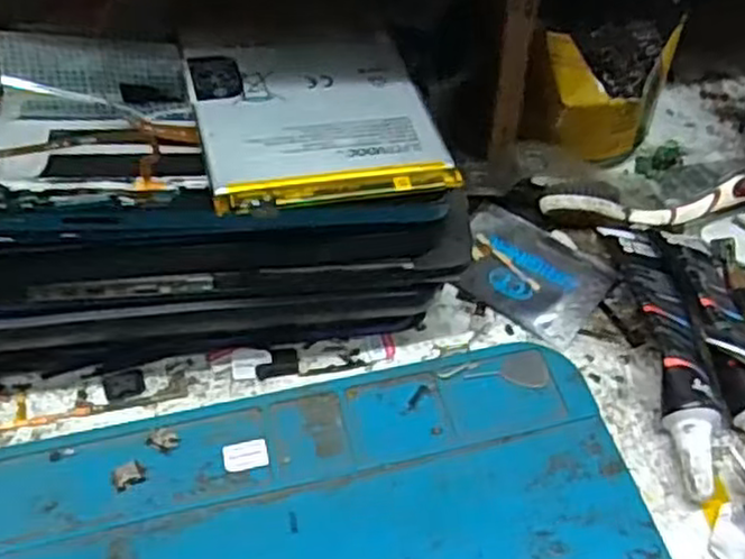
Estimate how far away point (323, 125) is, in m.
0.216
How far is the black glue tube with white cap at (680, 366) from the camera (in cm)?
26.3
